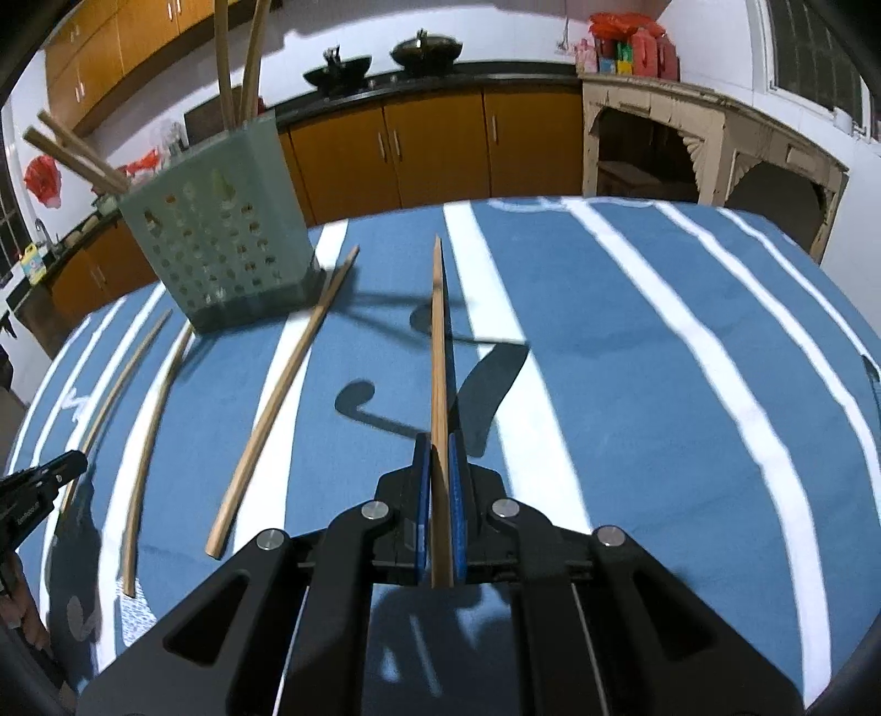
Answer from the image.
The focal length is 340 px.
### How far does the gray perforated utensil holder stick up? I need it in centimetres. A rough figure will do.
14 cm

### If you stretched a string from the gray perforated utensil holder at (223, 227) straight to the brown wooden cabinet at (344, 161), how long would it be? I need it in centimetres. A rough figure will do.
120 cm

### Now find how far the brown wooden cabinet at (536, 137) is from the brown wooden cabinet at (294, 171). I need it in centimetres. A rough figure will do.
98 cm

